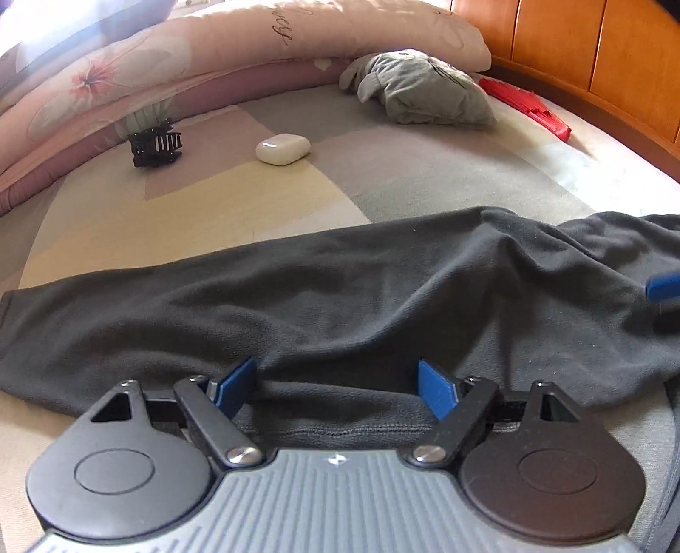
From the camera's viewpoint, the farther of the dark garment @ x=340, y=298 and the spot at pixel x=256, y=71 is the spot at pixel x=256, y=71.
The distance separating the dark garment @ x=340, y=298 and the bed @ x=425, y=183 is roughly 15.4 cm.
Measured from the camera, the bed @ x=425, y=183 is 27.1 cm away.
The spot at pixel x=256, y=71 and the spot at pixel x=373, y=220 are 43.2 cm apart.
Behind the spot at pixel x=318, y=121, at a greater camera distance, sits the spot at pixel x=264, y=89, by 9.9 cm.
